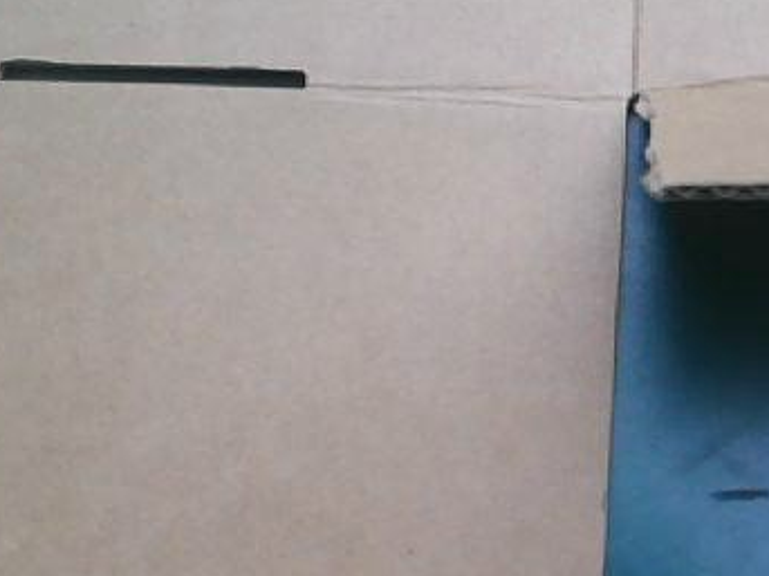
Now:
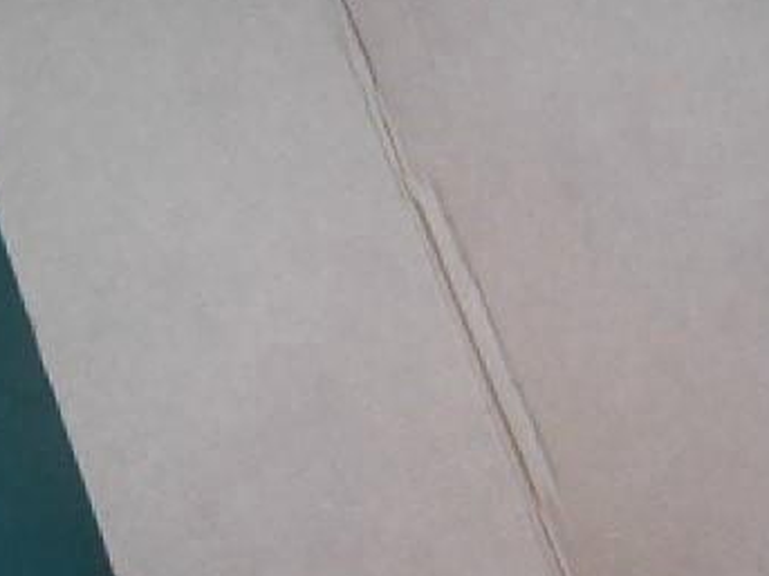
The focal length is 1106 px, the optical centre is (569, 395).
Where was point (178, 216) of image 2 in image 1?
out of view
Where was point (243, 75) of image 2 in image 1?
out of view
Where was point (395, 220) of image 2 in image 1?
out of view
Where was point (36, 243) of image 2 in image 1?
out of view
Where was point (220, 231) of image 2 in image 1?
out of view
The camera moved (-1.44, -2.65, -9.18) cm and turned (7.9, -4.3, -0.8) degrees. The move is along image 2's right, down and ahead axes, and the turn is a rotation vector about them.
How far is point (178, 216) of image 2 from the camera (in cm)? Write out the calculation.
In image 1: out of view, so can't triangulate
Depth by eye: about 33.1 cm
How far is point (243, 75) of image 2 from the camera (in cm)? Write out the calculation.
In image 1: out of view, so can't triangulate
Depth by eye: about 34.5 cm
